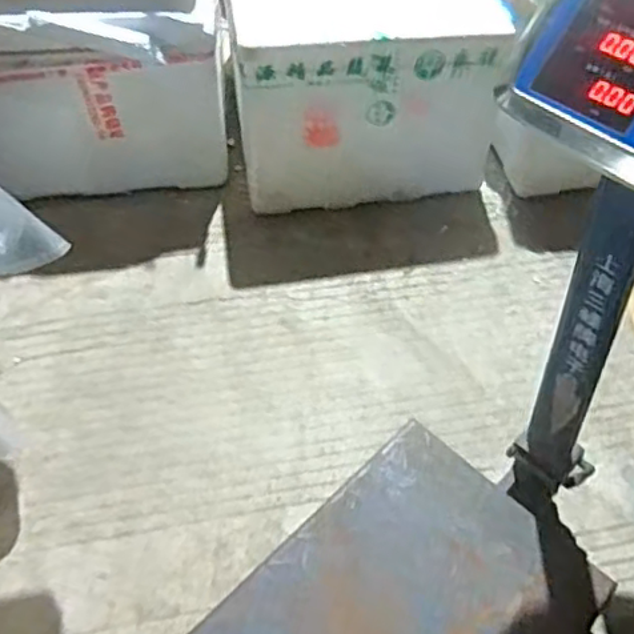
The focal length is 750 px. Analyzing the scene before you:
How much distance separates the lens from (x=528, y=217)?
1.412 metres

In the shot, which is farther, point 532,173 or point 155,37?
point 532,173

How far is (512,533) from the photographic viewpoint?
882 mm

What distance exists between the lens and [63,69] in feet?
3.892

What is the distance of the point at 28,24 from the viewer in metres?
1.124

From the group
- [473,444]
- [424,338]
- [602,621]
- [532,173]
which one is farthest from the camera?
[532,173]

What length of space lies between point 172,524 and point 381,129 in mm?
680

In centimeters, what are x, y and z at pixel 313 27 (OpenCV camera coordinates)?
(-0.6, -45.7, 113.0)

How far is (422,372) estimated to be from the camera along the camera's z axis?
113.9 centimetres

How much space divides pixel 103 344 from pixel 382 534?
0.556m

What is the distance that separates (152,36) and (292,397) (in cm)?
60.3

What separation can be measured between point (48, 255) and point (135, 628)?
0.469 m

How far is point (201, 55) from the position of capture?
1193mm

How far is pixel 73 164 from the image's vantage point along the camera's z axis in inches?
50.99

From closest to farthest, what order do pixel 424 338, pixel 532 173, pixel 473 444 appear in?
pixel 473 444
pixel 424 338
pixel 532 173

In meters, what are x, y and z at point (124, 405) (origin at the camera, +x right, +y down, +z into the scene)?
(-0.277, 0.123, 1.148)

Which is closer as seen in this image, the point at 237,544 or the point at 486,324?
the point at 237,544

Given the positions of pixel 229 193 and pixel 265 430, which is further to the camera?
pixel 229 193

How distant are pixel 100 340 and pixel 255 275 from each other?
265mm

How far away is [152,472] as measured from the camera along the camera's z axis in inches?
42.59

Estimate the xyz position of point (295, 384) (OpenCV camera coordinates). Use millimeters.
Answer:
(-29, 95, 1143)

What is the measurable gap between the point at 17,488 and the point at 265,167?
61.1 centimetres

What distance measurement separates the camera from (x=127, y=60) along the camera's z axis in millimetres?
1189
